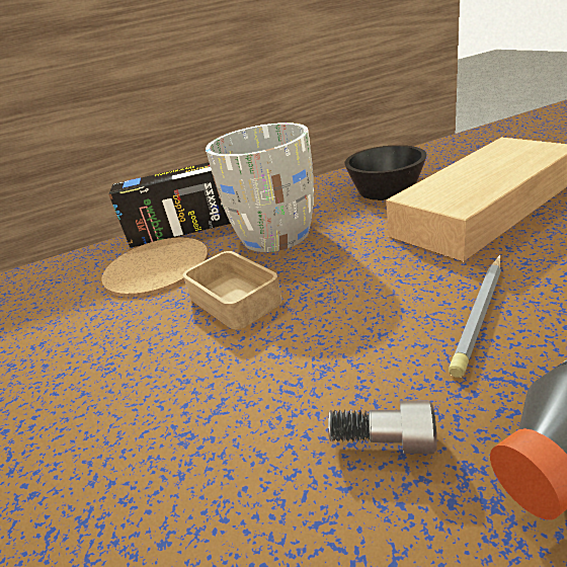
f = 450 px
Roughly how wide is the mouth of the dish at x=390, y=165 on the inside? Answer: roughly 0.076 m
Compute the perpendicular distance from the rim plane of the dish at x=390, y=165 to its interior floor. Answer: roughly 0.028 m
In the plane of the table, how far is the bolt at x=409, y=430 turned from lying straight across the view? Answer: roughly 9°
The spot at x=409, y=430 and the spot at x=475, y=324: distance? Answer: roughly 0.103 m
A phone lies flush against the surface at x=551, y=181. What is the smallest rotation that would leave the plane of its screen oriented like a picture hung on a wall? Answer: roughly 0°
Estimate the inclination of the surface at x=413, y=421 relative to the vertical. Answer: roughly 61°
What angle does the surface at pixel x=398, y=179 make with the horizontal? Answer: roughly 70°
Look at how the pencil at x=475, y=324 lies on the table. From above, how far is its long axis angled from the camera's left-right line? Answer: roughly 59°
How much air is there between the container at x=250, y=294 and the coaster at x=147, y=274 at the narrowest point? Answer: roughly 0.024 m
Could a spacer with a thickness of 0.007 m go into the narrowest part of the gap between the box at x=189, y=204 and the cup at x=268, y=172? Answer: yes
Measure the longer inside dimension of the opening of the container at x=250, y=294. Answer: roughly 0.069 m
